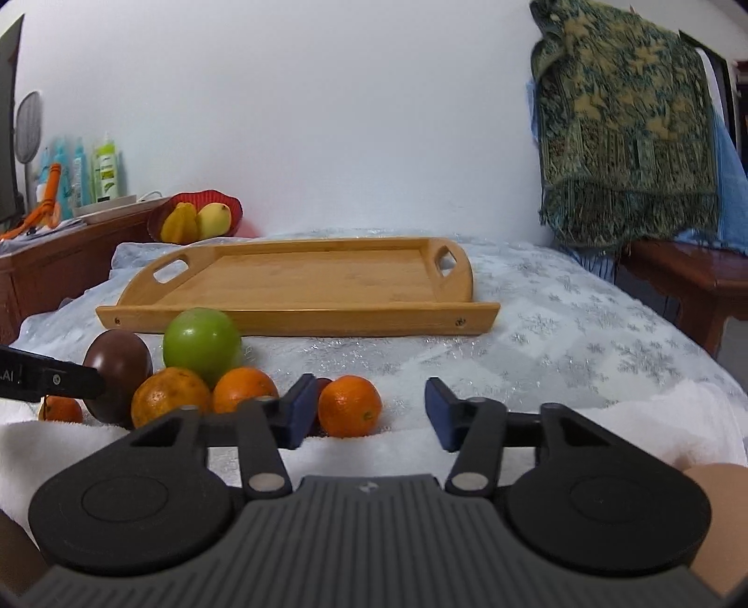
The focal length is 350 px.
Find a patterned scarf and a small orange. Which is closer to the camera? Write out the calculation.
Patterned scarf: pixel (624, 108), depth ≈ 55.9 cm
Small orange: pixel (349, 406), depth ≈ 17.4 cm
Depths: 17.4 < 55.9
Closer: small orange
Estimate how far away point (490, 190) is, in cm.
76.0
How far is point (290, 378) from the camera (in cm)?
23.2
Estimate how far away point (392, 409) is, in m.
0.20
